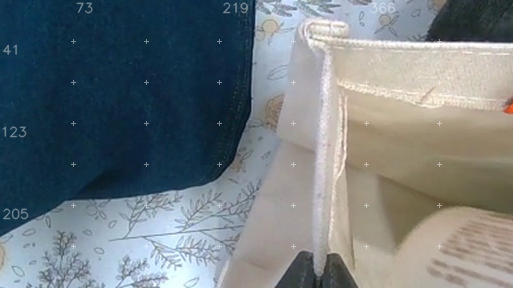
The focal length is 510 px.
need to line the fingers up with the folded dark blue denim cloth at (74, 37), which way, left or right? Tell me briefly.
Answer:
For the folded dark blue denim cloth at (74, 37), it's left.
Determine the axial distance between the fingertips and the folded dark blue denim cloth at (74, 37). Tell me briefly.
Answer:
The folded dark blue denim cloth at (74, 37) is 17.0 cm ahead.
